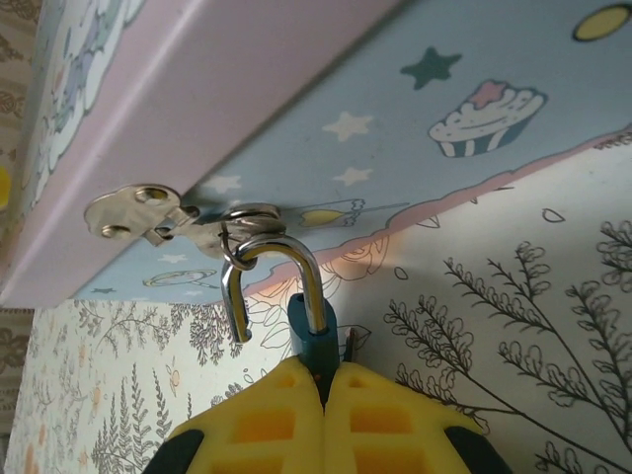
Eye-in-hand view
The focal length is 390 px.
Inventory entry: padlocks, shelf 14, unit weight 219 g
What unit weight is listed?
The listed unit weight is 219 g.
Which lies at a shorter distance from the camera: the metal shackle seen at (272,262) or the light blue cartoon tin seen at (395,109)?
the light blue cartoon tin
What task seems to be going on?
Handling a padlock on a box latch
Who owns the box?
I can't tell who owns the box from the photo.
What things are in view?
A pastel box with a metal latch, an open padlock, yellow gripper fingers and a plant-patterned surface are in view.
Is the camera closer to the spot at (3,327) than to the small dark bluish padlock seen at (313,331)? Write 1 for yes and 0 for no.
0
camera to the hasp seen at (148,212) distance pls
7.1 centimetres
distance the small dark bluish padlock seen at (313,331) and the spot at (76,167)
5.7 centimetres
